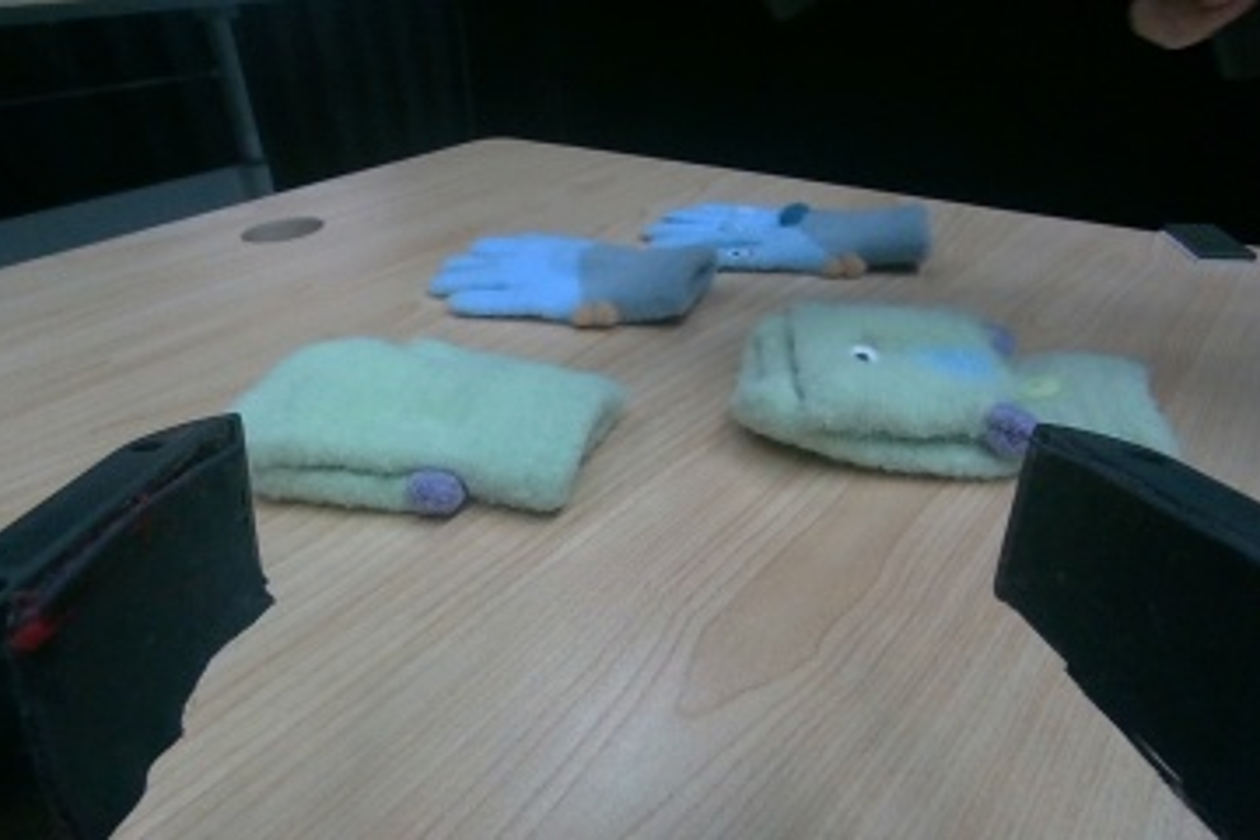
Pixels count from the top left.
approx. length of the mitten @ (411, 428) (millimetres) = 108
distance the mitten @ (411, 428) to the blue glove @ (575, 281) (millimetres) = 141
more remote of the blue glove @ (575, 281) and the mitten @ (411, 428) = blue glove
